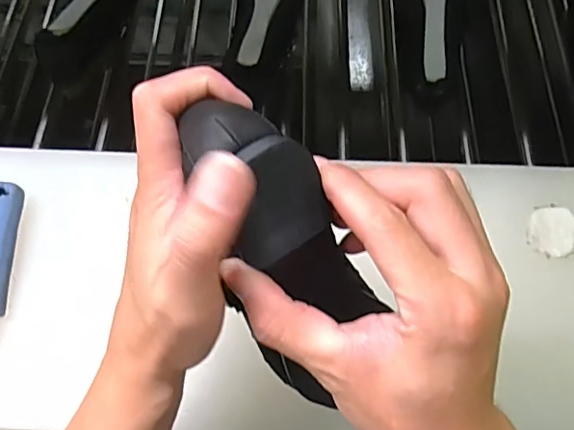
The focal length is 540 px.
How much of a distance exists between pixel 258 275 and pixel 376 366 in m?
0.064

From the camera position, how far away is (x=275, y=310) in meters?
0.237

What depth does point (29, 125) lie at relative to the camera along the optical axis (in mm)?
565

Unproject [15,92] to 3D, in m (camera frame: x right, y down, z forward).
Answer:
(-0.306, -0.138, 0.598)

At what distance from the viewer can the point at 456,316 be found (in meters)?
0.210

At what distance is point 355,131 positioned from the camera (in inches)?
32.72

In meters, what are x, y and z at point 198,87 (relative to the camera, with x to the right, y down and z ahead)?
(-0.041, -0.059, 0.247)

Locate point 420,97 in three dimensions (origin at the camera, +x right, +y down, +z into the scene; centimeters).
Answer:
(14.3, -12.7, 58.6)

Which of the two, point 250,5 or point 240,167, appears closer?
point 240,167

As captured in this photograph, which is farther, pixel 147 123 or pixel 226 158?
pixel 147 123

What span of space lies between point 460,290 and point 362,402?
0.216 ft

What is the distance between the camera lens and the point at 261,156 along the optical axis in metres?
0.219

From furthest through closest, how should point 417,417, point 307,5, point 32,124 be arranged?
point 307,5 > point 32,124 > point 417,417

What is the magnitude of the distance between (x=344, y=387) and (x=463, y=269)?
2.83 inches

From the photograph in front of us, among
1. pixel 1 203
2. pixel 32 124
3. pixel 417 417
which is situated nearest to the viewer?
pixel 417 417

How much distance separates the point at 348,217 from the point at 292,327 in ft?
0.177

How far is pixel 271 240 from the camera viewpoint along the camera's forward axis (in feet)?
0.823

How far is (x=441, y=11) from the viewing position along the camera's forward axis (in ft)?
1.922

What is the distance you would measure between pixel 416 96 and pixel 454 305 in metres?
0.420

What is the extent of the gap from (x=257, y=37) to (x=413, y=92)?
180mm

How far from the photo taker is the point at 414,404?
8.70 inches

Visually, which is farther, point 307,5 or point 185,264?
point 307,5

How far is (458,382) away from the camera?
0.718 ft
